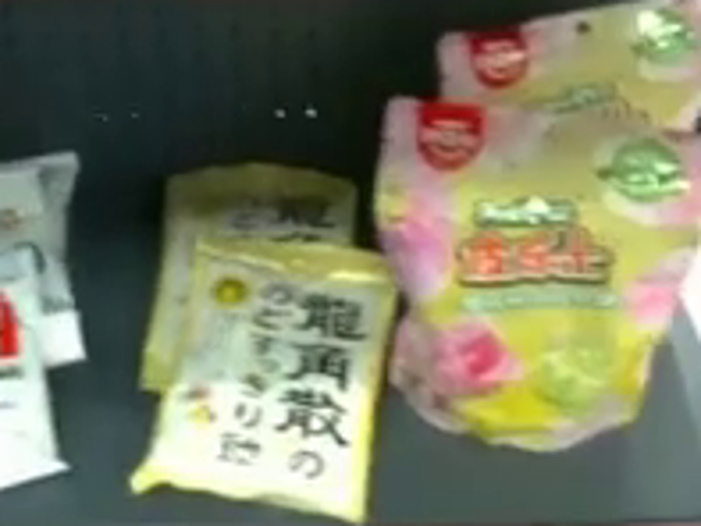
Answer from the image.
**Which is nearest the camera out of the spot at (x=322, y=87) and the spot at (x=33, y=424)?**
spot at (x=33, y=424)

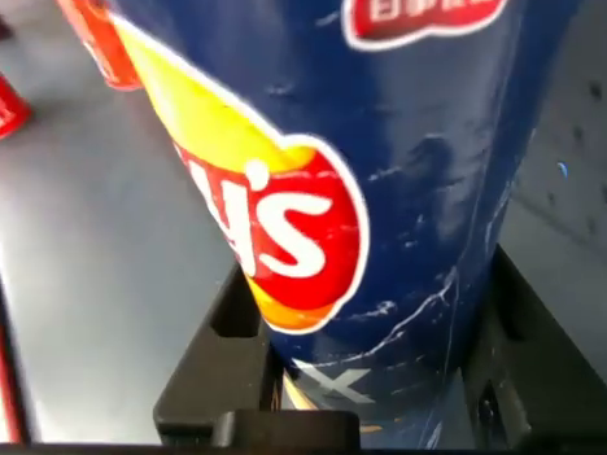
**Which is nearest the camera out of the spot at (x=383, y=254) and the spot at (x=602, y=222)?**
spot at (x=383, y=254)

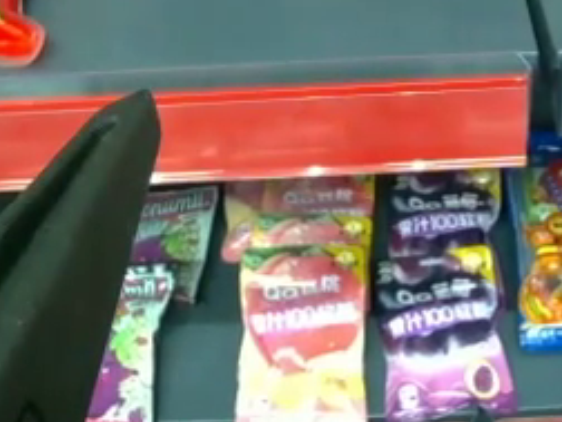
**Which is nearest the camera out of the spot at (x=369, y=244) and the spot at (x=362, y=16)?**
spot at (x=362, y=16)

